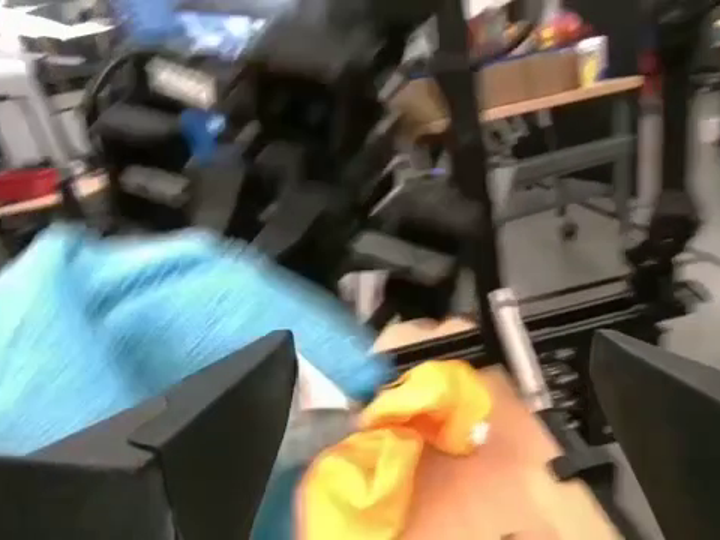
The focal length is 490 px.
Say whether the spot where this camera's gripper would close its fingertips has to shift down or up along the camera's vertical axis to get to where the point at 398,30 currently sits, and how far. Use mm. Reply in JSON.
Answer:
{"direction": "up", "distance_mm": 149}

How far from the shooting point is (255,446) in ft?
0.285

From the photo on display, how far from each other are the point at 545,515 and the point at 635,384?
40.4 centimetres

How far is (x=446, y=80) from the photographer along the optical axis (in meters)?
0.503

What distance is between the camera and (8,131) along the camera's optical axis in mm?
4627

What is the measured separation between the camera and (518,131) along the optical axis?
293.7cm

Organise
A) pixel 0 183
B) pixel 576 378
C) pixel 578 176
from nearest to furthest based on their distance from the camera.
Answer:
1. pixel 576 378
2. pixel 578 176
3. pixel 0 183

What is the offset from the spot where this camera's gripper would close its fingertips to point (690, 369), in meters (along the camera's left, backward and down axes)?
(-0.036, 0.031, -0.003)

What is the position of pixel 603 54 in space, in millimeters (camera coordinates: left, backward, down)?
(-1335, -2550, -1180)

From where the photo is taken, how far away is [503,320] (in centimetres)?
59.7

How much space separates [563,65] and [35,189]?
165.40 inches

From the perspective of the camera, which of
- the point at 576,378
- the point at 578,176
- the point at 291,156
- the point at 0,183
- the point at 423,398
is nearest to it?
the point at 291,156

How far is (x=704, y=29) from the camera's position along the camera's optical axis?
50.7 centimetres

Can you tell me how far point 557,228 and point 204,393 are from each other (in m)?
3.883

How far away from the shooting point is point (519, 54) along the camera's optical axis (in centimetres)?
239.0

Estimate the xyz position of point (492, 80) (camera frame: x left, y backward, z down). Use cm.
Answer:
(-66.0, -236.2, -94.0)

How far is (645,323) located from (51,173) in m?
4.814

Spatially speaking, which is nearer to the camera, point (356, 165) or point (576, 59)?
point (356, 165)

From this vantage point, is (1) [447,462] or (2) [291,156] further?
(1) [447,462]

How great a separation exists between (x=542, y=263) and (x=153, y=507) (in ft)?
10.744

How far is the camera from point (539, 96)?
2461 mm

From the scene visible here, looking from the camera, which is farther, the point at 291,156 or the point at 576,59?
the point at 576,59

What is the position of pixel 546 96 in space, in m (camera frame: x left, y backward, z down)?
(-0.974, -2.456, -0.903)

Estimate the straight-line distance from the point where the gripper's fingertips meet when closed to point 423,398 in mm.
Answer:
415

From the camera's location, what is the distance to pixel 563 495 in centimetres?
43.2

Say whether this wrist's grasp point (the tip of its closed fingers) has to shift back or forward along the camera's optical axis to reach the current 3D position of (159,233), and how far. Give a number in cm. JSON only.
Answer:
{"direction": "forward", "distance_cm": 15.2}
